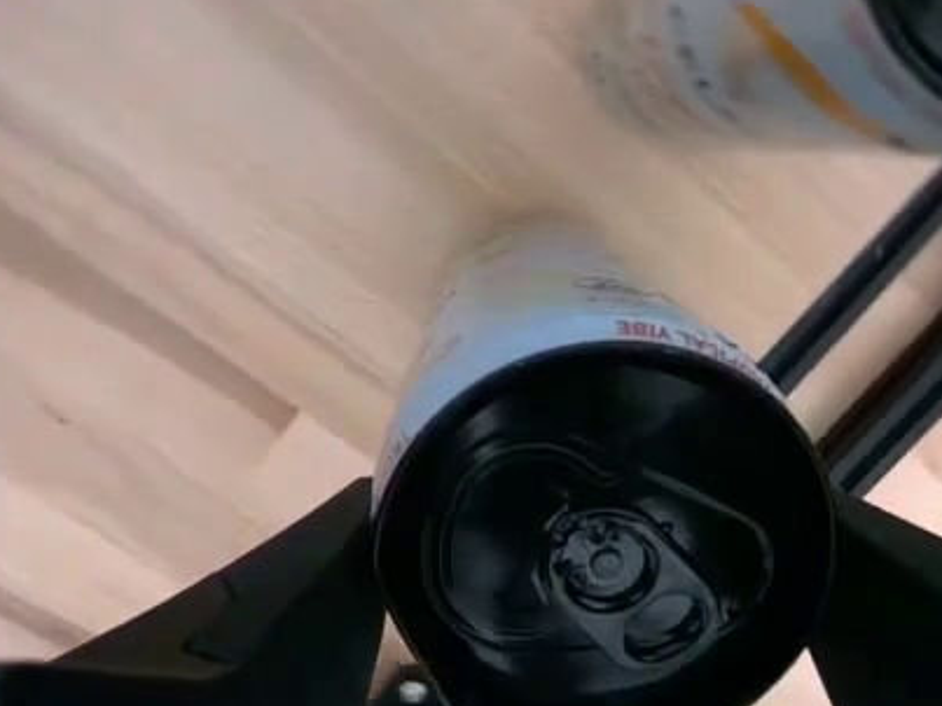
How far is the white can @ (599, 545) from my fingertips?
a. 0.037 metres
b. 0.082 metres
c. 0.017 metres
c
